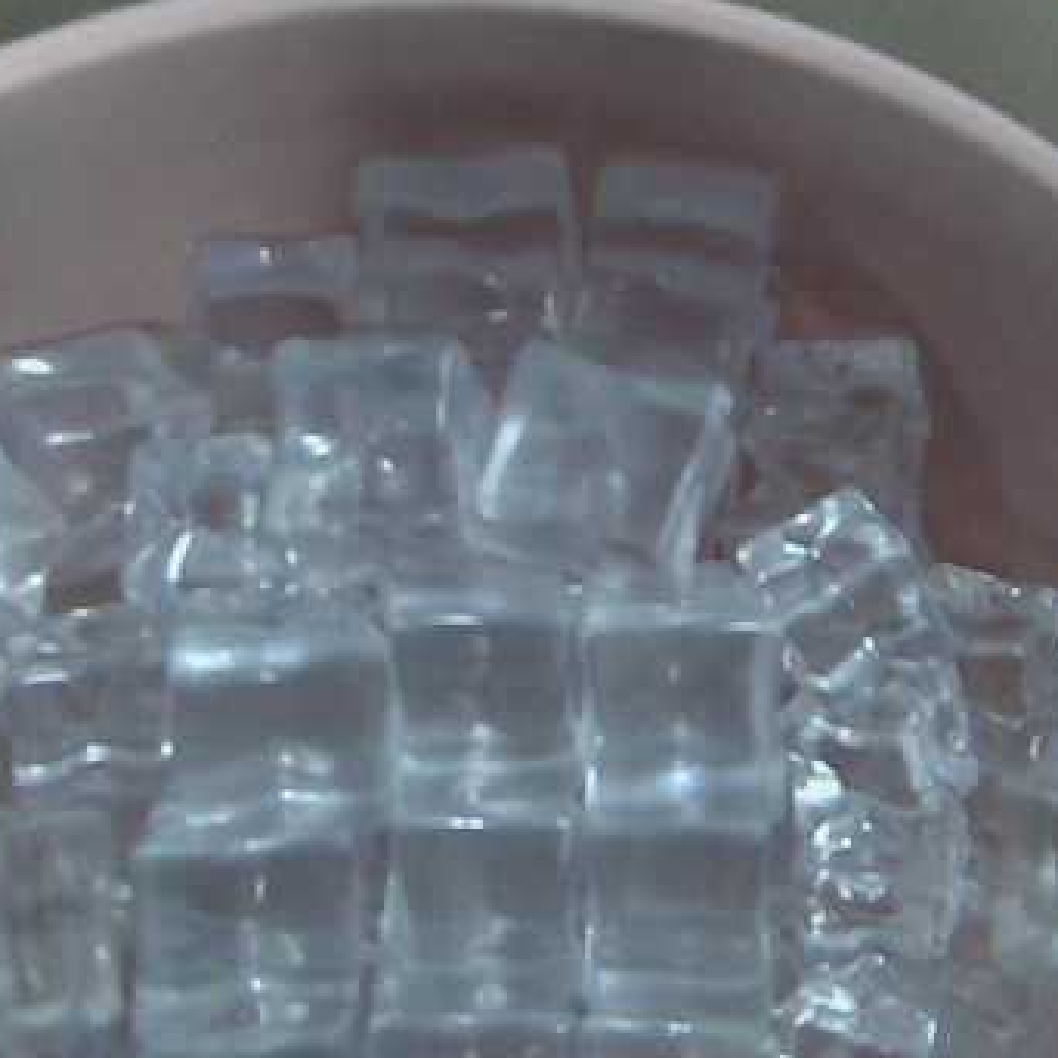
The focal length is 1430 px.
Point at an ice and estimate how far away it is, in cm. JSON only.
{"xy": [72, 403], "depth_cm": 17.1}
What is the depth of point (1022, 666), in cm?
17.8
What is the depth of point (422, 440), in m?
0.16
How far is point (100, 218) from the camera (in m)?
0.15
